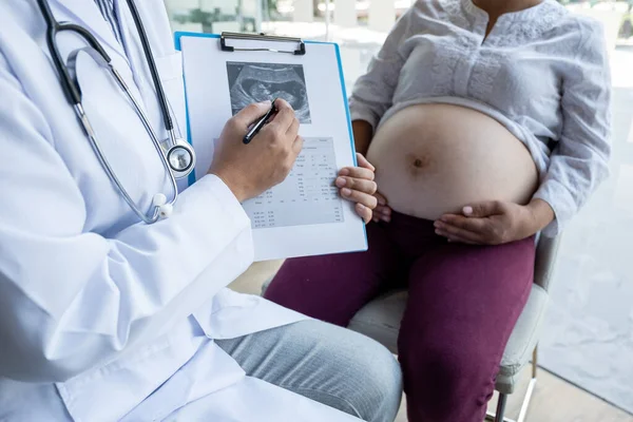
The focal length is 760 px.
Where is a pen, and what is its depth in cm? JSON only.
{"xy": [260, 123], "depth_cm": 91.1}
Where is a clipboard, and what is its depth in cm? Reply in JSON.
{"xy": [321, 131], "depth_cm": 100.7}
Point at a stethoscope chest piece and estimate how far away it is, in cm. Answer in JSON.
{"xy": [180, 158], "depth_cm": 85.7}
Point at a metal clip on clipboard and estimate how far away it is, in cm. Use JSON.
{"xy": [261, 38], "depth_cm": 99.4}
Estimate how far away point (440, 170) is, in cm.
119.2
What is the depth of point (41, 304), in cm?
69.9
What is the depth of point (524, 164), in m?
1.20
